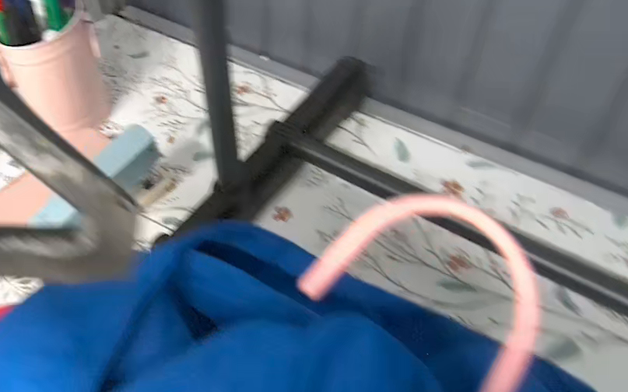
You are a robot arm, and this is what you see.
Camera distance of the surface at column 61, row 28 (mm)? 488mm
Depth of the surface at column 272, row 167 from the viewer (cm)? 49.6cm
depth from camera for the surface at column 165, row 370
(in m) 0.164m
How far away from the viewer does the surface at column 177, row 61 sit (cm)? 64.2cm
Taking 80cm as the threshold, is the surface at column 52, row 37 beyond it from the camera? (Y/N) N
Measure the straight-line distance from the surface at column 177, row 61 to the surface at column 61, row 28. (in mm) 171mm
